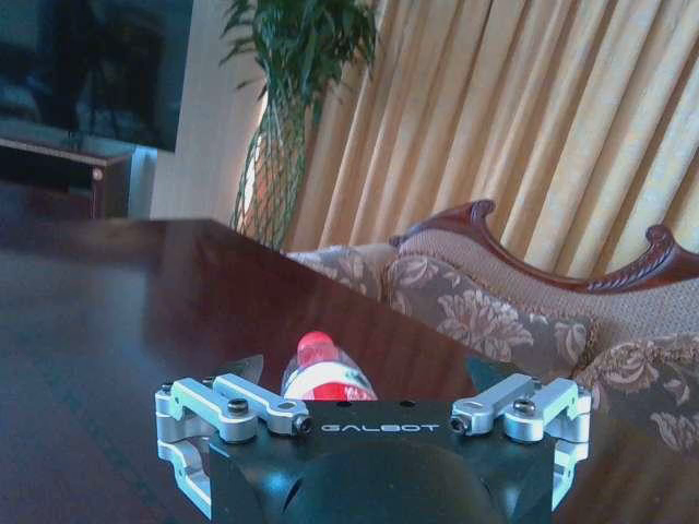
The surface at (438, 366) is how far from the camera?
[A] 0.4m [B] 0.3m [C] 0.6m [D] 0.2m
[A]
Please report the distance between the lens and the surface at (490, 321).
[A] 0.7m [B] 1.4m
[B]
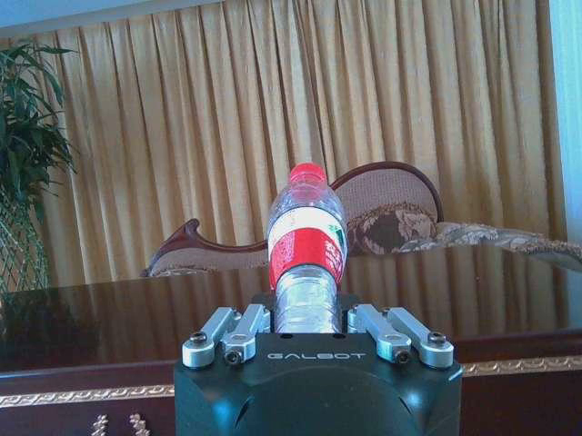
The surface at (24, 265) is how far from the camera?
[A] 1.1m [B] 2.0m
[B]
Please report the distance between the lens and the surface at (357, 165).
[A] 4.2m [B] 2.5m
[B]
